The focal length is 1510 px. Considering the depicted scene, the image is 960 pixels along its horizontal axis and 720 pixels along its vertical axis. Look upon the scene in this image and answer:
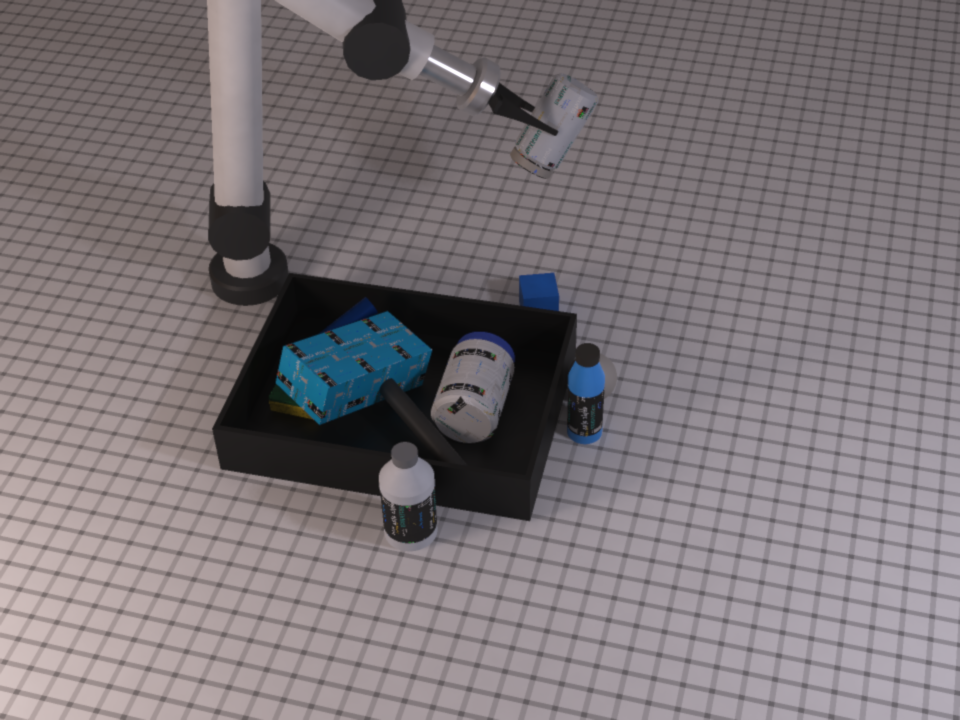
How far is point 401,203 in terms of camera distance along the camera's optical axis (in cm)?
229.2

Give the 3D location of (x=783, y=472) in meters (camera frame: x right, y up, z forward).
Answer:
(0.379, -0.141, 1.887)

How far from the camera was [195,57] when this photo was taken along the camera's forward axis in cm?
259.5

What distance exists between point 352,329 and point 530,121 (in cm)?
35.9

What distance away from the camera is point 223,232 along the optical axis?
2.044 metres

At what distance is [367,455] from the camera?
1.824 meters

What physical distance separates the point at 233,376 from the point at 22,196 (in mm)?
548

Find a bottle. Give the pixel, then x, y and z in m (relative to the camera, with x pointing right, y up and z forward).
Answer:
[586, 395], at (0.132, -0.044, 1.866)

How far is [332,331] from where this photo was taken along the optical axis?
6.393ft

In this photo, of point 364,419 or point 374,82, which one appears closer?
point 364,419

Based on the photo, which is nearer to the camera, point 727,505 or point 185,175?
point 727,505

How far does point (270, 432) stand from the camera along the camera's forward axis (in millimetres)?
1950

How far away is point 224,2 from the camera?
5.980 feet

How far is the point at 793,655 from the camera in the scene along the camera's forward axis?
5.547 feet

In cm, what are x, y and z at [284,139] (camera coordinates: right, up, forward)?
(-31.3, 35.3, 241.7)

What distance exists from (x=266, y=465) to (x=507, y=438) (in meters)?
0.307

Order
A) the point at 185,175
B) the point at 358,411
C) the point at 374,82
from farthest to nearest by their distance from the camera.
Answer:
the point at 374,82
the point at 185,175
the point at 358,411

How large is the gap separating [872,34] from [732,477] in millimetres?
1073
